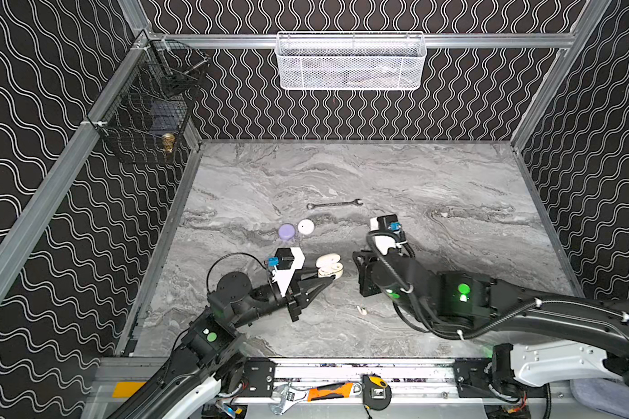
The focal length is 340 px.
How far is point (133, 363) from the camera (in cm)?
79.8
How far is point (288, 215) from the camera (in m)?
1.039
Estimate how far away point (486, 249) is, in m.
0.969
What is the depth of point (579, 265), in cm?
94.3
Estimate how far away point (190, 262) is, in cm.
94.1
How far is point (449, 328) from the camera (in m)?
0.480
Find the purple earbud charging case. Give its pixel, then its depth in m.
(287, 231), 0.982 m
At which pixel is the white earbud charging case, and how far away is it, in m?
(303, 223), 1.004 m
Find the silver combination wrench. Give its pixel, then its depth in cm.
(357, 201), 106.1 cm
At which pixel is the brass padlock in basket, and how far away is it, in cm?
(168, 138), 83.2 cm
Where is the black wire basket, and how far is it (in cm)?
(146, 120), 94.9 cm
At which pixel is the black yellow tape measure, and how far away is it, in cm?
(374, 388), 72.2 cm
